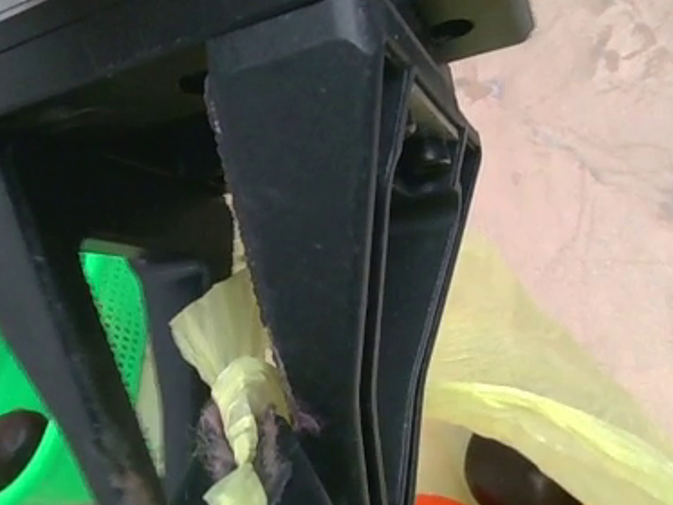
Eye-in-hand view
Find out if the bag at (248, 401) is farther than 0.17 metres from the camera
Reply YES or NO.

NO

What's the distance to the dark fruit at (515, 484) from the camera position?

0.316 metres

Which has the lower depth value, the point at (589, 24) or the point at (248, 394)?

the point at (248, 394)

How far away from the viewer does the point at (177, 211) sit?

0.128 metres

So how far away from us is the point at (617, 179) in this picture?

0.424 metres

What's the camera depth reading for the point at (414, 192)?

0.132 metres

